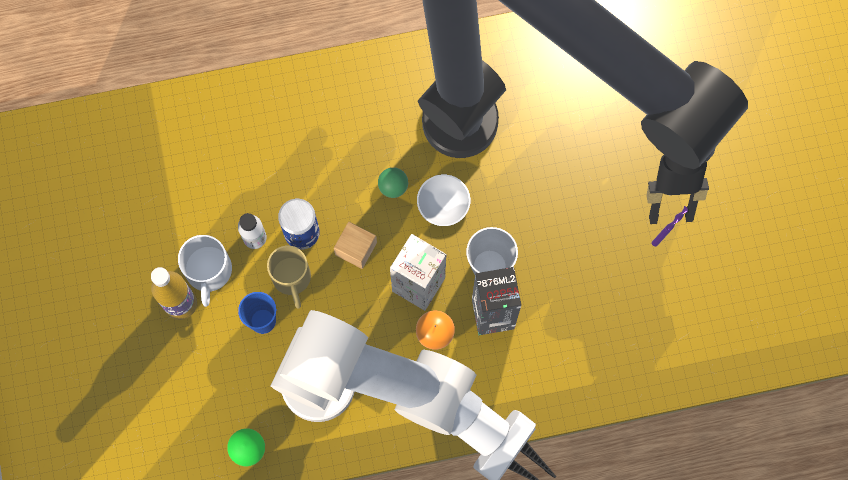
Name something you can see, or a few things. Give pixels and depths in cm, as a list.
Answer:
- bottle [252,231]: 278.0 cm

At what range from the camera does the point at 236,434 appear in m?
2.735

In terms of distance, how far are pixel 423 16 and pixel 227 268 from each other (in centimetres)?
120.0

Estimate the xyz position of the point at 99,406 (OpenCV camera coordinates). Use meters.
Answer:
(-0.587, 0.301, 2.802)

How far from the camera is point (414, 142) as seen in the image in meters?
2.923

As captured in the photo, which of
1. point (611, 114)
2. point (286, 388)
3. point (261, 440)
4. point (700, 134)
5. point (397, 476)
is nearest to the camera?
point (700, 134)

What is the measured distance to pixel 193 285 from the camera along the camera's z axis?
283.3cm

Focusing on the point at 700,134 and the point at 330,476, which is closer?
the point at 700,134

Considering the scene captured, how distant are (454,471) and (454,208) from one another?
86.1cm

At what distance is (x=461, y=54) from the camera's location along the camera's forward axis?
2.521m

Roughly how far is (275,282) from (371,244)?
18.8 centimetres

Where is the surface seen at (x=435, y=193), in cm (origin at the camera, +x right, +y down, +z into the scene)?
(2.1, -8.7, 289.4)

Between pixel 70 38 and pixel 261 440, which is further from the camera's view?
pixel 70 38

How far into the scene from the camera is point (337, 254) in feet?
9.358

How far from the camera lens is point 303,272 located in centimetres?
285.8

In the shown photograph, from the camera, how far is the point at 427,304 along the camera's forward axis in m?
2.823

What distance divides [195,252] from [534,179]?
0.646m

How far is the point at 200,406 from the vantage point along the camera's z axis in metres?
2.802
